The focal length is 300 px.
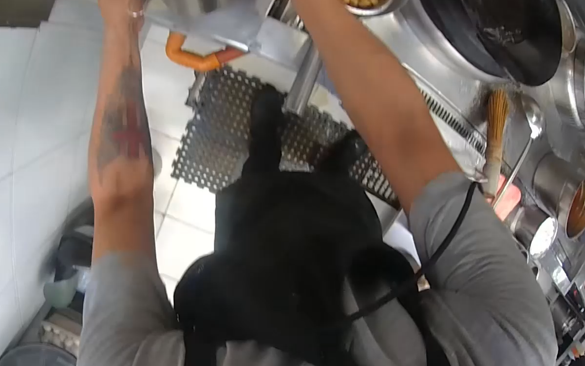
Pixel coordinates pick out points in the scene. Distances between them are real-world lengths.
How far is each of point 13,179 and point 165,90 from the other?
0.822 m

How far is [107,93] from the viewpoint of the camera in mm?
307

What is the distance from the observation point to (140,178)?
337mm

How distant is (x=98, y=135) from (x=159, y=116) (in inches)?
42.35

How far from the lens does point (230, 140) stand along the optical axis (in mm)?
1357

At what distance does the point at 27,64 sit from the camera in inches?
17.16

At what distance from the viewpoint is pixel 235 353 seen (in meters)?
0.206

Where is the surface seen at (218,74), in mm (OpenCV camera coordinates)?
(-306, -489, 1243)

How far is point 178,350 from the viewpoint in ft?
0.658

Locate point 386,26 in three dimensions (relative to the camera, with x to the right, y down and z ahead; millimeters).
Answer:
(239, -368, 610)

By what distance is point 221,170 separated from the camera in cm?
140.7

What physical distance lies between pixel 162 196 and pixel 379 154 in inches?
51.81

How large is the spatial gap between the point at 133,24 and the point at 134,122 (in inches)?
5.45

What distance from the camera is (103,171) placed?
308 mm

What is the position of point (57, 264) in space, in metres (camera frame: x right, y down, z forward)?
(-0.980, 0.322, 0.937)

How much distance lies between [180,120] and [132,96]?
1.016 m

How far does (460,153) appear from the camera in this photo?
0.620 m
